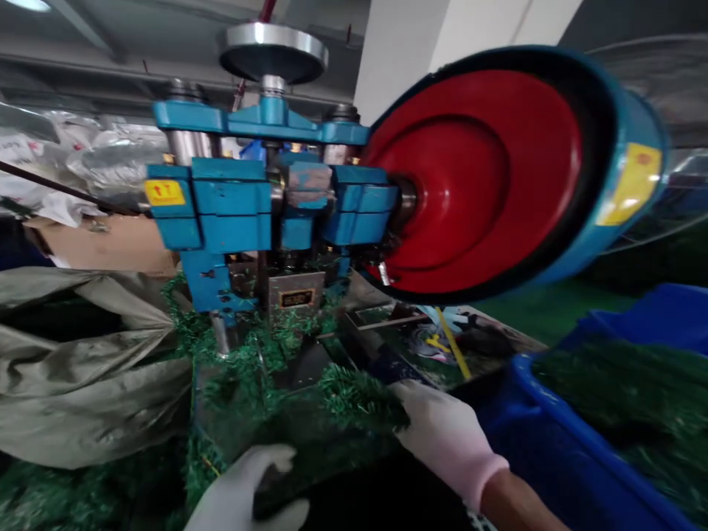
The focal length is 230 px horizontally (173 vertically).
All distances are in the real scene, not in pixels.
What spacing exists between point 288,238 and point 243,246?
0.199 ft

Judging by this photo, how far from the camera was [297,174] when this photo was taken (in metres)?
0.187

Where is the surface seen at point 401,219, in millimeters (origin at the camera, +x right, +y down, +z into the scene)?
(51, -70, 283)

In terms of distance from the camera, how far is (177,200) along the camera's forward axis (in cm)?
14.4

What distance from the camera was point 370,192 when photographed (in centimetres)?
22.7

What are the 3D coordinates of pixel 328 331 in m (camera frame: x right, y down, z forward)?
(-0.065, 0.212, 0.561)

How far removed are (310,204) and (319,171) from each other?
3.6 centimetres

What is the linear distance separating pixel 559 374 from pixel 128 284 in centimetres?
107.2

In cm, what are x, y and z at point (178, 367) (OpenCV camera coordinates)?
(-47.7, 37.6, 54.7)

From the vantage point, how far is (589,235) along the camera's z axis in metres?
0.215

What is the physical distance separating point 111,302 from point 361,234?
702mm

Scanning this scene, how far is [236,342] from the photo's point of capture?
44.3 cm

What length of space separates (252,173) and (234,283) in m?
0.178

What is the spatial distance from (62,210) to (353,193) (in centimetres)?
120.1

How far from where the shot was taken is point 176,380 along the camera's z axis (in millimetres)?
571

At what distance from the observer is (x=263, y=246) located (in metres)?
0.206

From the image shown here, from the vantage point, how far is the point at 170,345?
0.518m

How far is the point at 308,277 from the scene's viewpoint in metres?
0.275

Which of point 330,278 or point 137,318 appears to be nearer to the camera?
point 330,278
